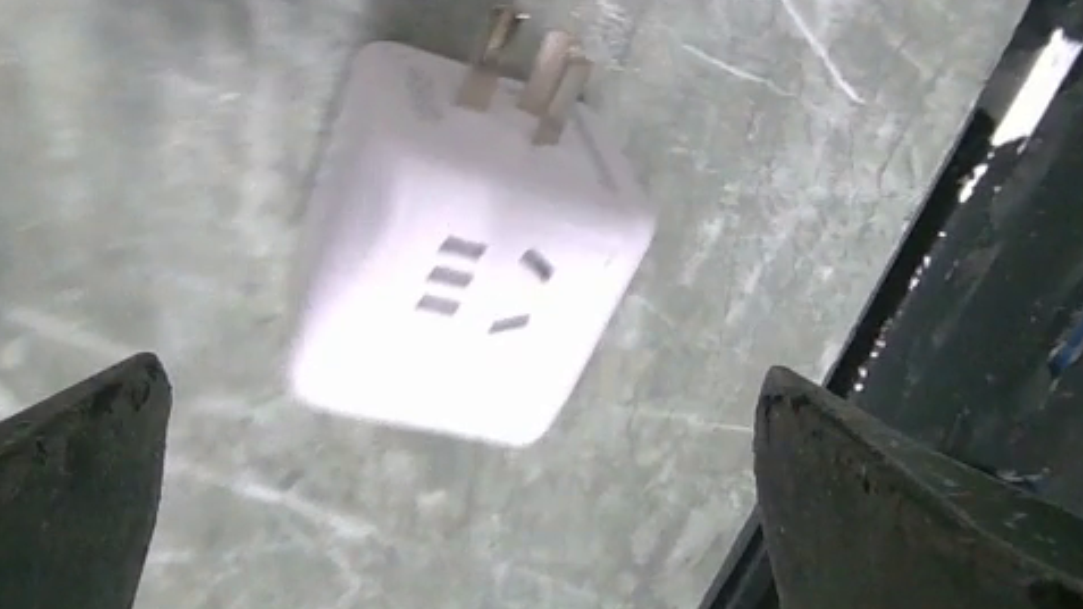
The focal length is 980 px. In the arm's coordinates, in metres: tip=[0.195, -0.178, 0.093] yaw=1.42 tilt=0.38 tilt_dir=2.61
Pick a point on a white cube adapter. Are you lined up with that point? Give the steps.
White cube adapter: at (480, 212)
Spot straight below the gripper: (443, 276)
Offset right in the image: about 0.006 m
Offset up in the image: about 0.013 m
Image right, in the arm's axes = (cos(yaw), sin(yaw)) = (cos(1.42), sin(1.42)) = (0.150, 0.989)
Image up, in the arm's axes = (-sin(yaw), cos(yaw)) = (-0.989, 0.150)
Move = offset right * image right + offset up * image up = 0.006 * (0.150, 0.989) + 0.013 * (-0.989, 0.150) = (-0.012, 0.008) m
Goal = tip + move = (0.195, -0.178) + (-0.012, 0.008) = (0.183, -0.170) m
Distance to move = sqrt((-0.012)^2 + 0.008^2) = 0.014 m
Lined up (within 0.02 m)? 0.014 < 0.02, so yes
